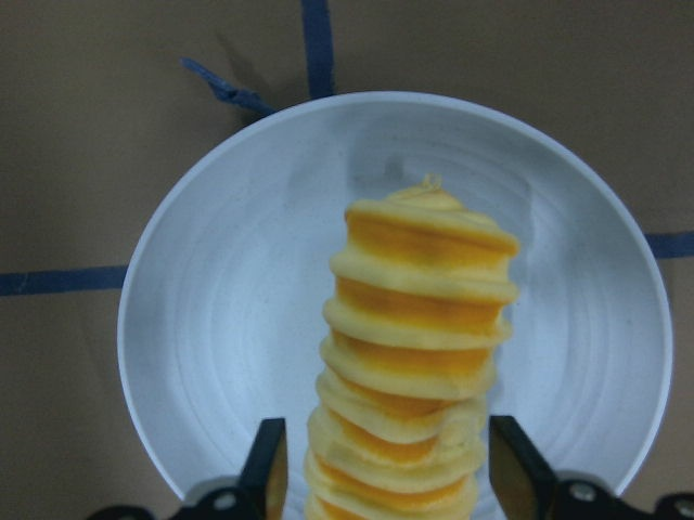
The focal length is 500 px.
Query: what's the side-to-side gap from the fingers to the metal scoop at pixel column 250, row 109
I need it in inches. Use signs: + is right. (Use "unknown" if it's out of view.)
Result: unknown
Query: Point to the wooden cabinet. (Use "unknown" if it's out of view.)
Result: unknown
Query: Do you have the bread in sight? Write 1 for yes and 0 for no.
Result: 1
